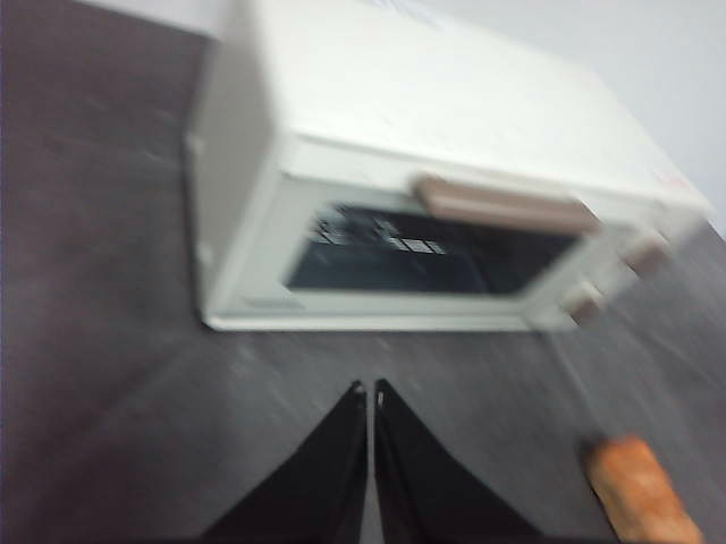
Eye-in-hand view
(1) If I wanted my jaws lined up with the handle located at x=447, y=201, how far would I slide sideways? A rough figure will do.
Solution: 4 centimetres to the right, approximately.
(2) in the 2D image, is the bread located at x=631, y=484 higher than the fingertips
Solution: No.
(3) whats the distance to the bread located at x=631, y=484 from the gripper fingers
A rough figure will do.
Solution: That's about 39 centimetres.
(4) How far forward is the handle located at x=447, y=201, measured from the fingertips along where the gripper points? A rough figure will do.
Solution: That'd be 16 centimetres.
